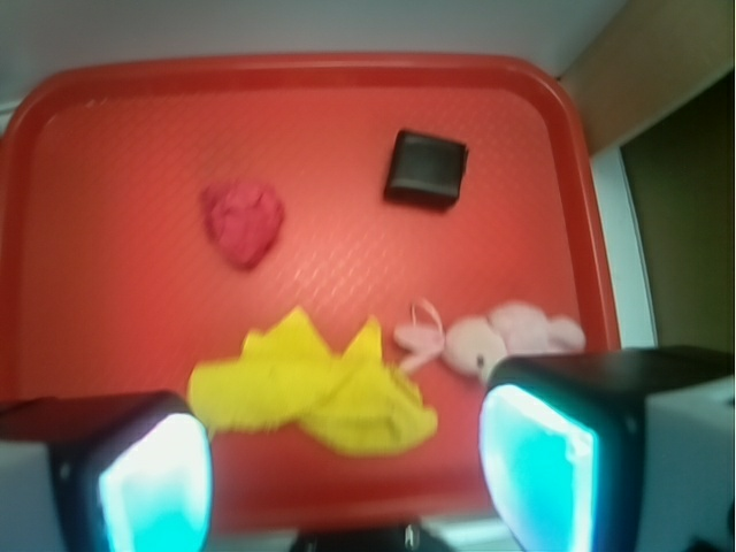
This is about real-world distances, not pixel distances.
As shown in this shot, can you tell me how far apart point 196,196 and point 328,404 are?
0.160 m

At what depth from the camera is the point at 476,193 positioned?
0.268 m

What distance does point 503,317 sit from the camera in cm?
22.3

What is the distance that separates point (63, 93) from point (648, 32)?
387mm

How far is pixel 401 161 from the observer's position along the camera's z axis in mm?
242

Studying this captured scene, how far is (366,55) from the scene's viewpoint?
26.3cm

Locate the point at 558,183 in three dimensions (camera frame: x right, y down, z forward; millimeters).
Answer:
(155, -73, 275)

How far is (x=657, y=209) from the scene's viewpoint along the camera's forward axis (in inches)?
10.30

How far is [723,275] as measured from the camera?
21.5cm

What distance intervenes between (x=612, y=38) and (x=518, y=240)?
151mm

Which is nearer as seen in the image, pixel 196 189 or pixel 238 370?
pixel 238 370

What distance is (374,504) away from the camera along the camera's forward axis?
223mm

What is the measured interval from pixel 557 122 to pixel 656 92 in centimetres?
7.3

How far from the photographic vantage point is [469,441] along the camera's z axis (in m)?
0.240

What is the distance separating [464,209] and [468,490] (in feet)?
0.603

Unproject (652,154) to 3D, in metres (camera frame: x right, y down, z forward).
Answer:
(0.223, -0.093, 0.260)

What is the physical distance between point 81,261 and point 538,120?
34.1cm

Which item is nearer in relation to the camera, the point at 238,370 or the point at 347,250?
the point at 238,370

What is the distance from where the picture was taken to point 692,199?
9.15 inches

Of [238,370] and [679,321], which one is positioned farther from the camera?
[679,321]

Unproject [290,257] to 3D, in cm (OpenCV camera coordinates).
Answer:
(-3.9, -1.6, 25.0)
